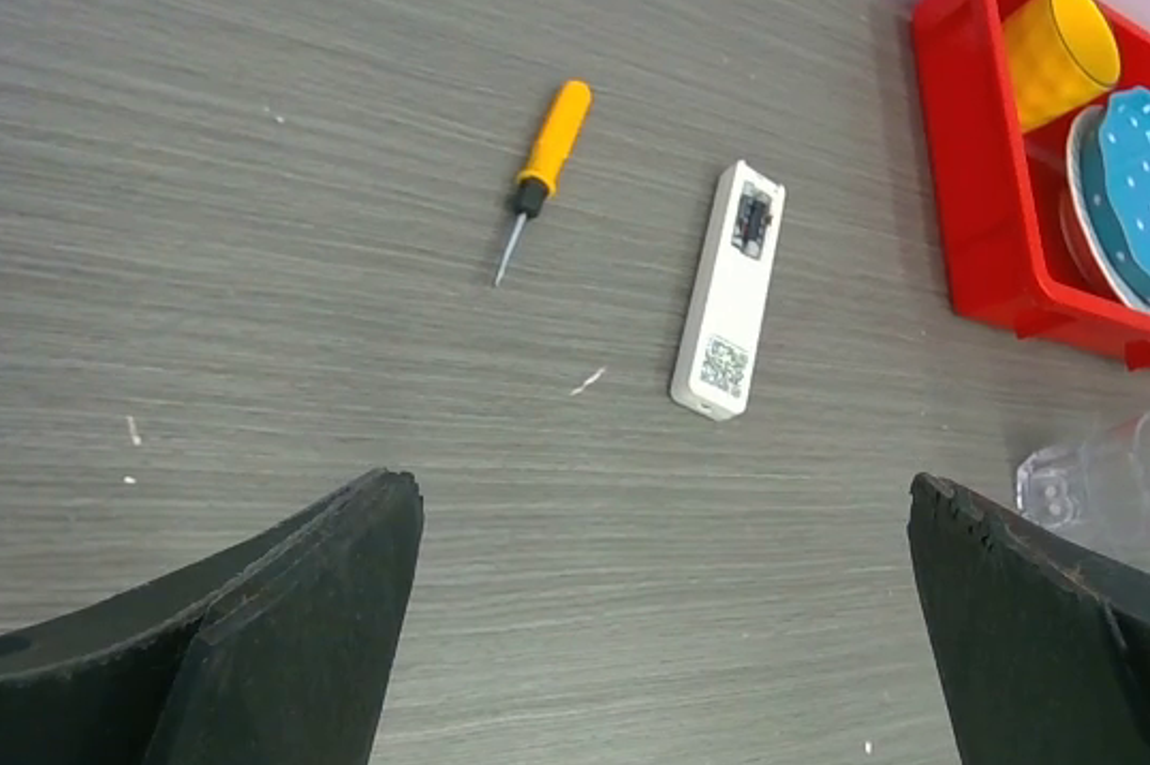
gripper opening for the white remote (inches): 1.6
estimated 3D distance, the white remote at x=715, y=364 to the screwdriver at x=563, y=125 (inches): 5.5
